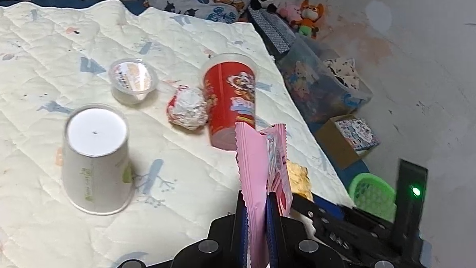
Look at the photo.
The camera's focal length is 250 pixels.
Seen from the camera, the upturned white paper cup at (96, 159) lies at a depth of 14.4 centimetres.
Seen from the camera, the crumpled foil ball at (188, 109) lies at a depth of 27.9 centimetres.
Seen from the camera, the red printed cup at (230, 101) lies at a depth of 30.0 centimetres.
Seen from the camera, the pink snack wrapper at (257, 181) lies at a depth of 10.9 centimetres.
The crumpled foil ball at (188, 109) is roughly 4.9 centimetres across.
